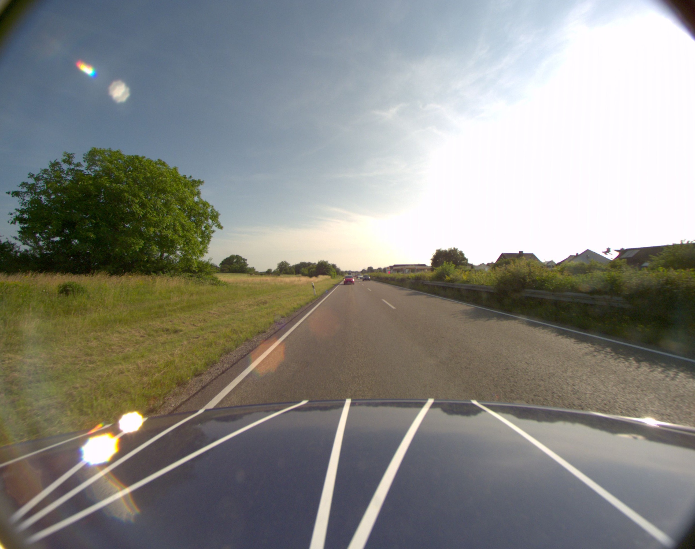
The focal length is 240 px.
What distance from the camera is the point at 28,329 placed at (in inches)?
246

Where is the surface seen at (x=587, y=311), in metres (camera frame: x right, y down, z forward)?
(7.37, 1.05, 7.55)

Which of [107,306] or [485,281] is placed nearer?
[107,306]

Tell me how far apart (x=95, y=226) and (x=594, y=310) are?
3056 centimetres

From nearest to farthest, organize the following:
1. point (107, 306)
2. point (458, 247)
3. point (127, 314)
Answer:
point (127, 314) < point (107, 306) < point (458, 247)

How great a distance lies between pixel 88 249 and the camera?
18486 mm

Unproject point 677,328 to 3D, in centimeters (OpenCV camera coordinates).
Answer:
(670, 105, 497)

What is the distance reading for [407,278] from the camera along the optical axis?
28.5 metres

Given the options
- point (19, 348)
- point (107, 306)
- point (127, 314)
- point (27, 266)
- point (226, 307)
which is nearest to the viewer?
point (19, 348)

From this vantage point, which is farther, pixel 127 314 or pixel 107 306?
pixel 107 306

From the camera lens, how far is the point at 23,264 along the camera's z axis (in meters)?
18.9

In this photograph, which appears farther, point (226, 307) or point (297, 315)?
point (226, 307)

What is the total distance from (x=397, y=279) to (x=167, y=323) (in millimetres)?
29021

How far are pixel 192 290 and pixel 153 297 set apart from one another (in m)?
2.80

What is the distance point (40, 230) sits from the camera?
48.7ft

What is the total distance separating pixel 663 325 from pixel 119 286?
20.8m

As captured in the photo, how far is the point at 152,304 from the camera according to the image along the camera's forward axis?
37.1ft

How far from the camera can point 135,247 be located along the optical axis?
16914mm

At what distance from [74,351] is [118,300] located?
6588 mm

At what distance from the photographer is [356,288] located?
2704 centimetres

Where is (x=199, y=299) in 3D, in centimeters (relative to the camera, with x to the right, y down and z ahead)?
(-803, 118, 1309)

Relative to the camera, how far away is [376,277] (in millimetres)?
57979

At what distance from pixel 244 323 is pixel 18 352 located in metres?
4.79
